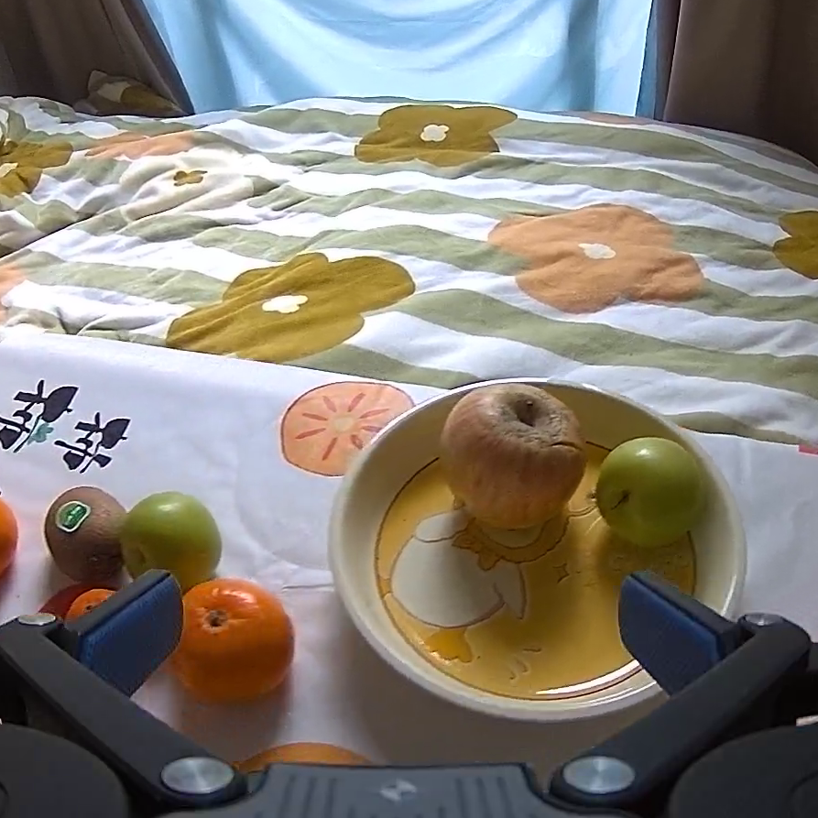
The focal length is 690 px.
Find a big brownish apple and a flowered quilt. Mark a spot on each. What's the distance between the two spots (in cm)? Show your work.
Big brownish apple: at (513, 458), depth ≈ 30.5 cm
Flowered quilt: at (476, 282), depth ≈ 83.2 cm
Offset across the image ≈ 19.2 cm
Depth offset = 83.2 − 30.5 = 52.7 cm
Straight-line distance = √(offset across the image² + depth offset²) = √(19.2² + 52.7²) = 56.1 cm
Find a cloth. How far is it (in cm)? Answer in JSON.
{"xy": [203, 421], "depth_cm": 43.5}
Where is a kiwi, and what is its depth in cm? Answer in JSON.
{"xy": [84, 531], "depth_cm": 32.8}
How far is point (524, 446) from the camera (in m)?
0.31
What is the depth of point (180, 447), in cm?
42.0
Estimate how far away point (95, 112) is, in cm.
158.7
